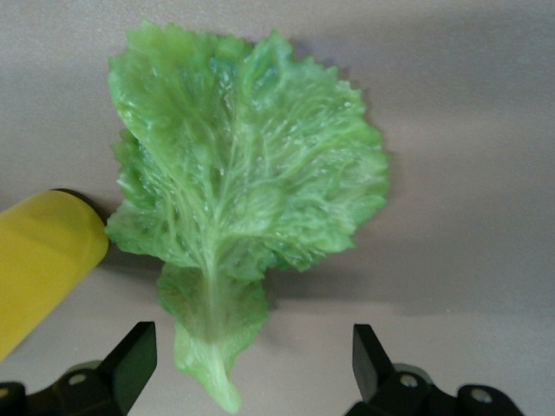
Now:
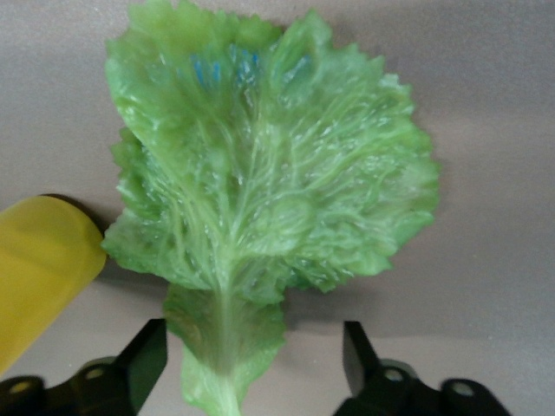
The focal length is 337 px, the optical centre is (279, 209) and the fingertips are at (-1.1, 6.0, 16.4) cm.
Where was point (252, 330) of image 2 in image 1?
[237, 305]
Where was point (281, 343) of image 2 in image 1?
[264, 319]
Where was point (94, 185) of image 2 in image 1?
[98, 179]
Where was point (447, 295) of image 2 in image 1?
[409, 273]
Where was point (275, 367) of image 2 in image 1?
[261, 344]
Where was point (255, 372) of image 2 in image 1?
[241, 344]
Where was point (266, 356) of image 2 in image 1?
[251, 330]
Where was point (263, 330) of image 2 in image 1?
[247, 306]
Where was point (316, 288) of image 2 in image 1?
[294, 268]
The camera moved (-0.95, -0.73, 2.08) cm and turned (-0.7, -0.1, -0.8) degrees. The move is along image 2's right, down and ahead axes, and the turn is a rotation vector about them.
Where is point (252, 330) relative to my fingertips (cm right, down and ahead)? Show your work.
In image 1: (237, 305)
Lens distortion: small
Without the rotation = (237, 305) rotated by (0.7, 0.1, 0.8) degrees = (236, 300)
Parallax in y = 300 - 330 = -30 px
Pixels from centre = 300 - 209 = 91 px
Depth = (focal length * move down - pixels from centre * move ahead) / parallax = (337 * (-0.73) - 91 * 2.08) / (-30) = (-246.01 - 189.28) / (-30) = -435.29 / (-30) = 14.5 cm
Right of the camera = (x - centre x) * depth / focal length = (252 - 279) * 14.5 / 337 = -1.2 cm
Down from the camera = (y - centre y) * depth / focal length = (330 - 209) * 14.5 / 337 = 5.2 cm
From the fingertips = (right, down, depth) - fingertips = (-1.2, 5.2, 14.5) - (-1.1, 6.0, 16.4) = (-0.1, -0.8, -1.9) cm
Would the fingertips close on that exact spot? yes
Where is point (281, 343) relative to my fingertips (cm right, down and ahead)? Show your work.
In image 1: (264, 319)
Lens distortion: small
Without the rotation = (264, 319) rotated by (0.7, 0.1, 0.8) degrees = (263, 314)
Parallax in y = 314 - 343 = -29 px
Pixels from centre = 314 - 209 = 105 px
Depth = (focal length * move down - pixels from centre * move ahead) / parallax = (337 * (-0.73) - 105 * 2.08) / (-29) = (-246.01 - 218.4) / (-29) = -464.41 / (-29) = 16.0 cm
Right of the camera = (x - centre x) * depth / focal length = (281 - 279) * 16.0 / 337 = 0.1 cm
Down from the camera = (y - centre y) * depth / focal length = (343 - 209) * 16.0 / 337 = 6.4 cm
From the fingertips = (right, down, depth) - fingertips = (0.1, 6.4, 16.0) - (-1.1, 6.0, 16.4) = (1.2, 0.4, -0.4) cm
Would the fingertips close on that exact spot? yes
